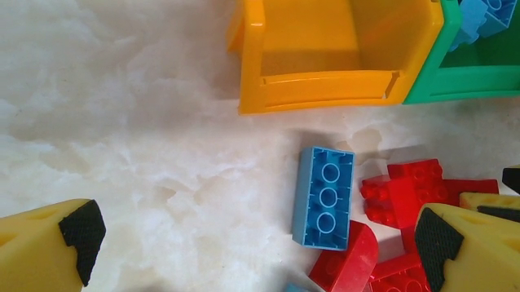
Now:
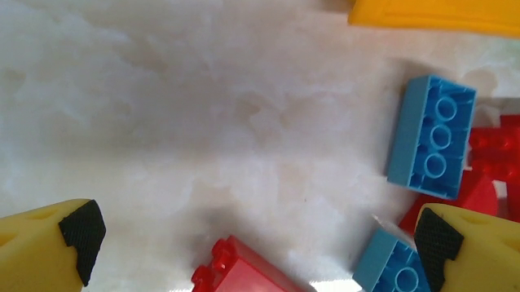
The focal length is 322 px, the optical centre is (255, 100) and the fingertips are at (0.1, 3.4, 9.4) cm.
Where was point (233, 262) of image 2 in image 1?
out of view
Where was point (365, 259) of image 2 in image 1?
out of view
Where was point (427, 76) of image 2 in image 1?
[311, 147]
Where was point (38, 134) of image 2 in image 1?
out of view
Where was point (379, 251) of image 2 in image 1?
out of view
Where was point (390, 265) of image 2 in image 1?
out of view
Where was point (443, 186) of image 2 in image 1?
[336, 238]
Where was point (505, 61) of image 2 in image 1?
[386, 118]
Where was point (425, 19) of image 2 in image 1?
[300, 104]
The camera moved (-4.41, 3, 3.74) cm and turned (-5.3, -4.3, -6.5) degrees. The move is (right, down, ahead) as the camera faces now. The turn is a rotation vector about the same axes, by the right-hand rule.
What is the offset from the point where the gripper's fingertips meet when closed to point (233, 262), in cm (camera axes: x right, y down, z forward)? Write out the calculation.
Match in image 1: out of view, so can't triangulate
Depth by eye ≈ 14.1 cm
Right of the camera = (x - centre x) × depth / focal length = (233 - 255) × 14.1 / 322 = -1.0 cm
Down from the camera = (y - centre y) × depth / focal length = (262 - 100) × 14.1 / 322 = 7.1 cm
Offset = (right, down, depth) - fingertips = (-1.0, 7.1, 14.1) - (0.1, 3.4, 9.4) = (-1.1, 3.7, 4.7) cm
Between the fingers? no
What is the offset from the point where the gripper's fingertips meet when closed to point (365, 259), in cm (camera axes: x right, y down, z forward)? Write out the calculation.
Match in image 1: out of view, so can't triangulate
Depth by eye ≈ 17.5 cm
Right of the camera ≈ 6.1 cm
Down from the camera ≈ 8.8 cm
Offset = (right, down, depth) - fingertips = (6.1, 8.8, 17.5) - (0.1, 3.4, 9.4) = (6.0, 5.4, 8.1) cm
Between the fingers? no
